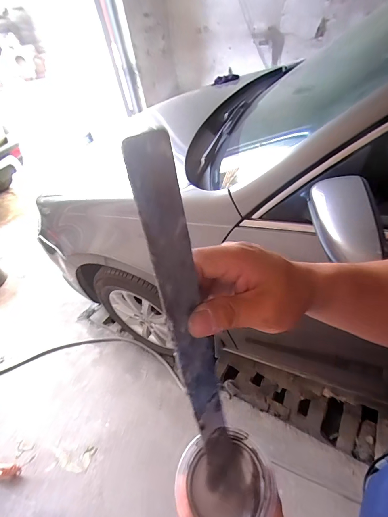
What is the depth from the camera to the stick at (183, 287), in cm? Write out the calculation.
Edges: (140, 132), (227, 480)
Physical span parallel to the image plane ≈ 26.5 cm
Apparent span = √((227 - 140)² + (480 - 132)²) = 359 px
Focal length ≈ 290 px
Depth = focal length · physical span / apparent span = 290 · 26.5 / 359 = 21.4 cm
